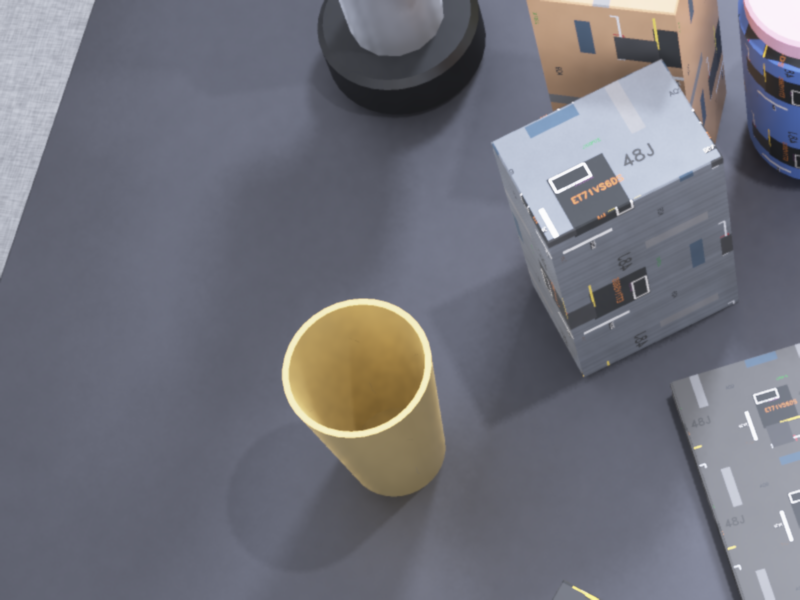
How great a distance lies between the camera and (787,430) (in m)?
1.122

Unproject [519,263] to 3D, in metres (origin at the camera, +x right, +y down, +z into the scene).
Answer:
(0.065, -0.020, 1.209)

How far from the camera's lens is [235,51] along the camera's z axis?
1.305 meters

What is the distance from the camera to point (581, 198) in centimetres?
104.2

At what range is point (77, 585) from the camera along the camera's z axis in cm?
117.3

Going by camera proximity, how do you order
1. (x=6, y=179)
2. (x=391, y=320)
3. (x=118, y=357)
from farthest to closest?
(x=6, y=179) > (x=118, y=357) > (x=391, y=320)

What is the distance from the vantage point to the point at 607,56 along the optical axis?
1083 mm

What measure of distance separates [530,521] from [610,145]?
8.30 inches

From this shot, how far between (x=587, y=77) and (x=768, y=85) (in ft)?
0.312

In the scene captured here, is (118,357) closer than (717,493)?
No

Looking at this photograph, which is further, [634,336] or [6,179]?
[6,179]

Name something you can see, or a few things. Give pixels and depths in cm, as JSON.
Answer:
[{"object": "cup", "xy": [366, 389], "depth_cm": 115.9}]

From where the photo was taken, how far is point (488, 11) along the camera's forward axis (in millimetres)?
1285

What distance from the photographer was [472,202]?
4.040ft

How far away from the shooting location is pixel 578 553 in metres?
1.130

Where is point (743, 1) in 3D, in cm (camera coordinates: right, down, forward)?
(17.3, -15.0, 111.6)

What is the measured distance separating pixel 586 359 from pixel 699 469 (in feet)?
0.275

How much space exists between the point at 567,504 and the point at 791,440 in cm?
11.9
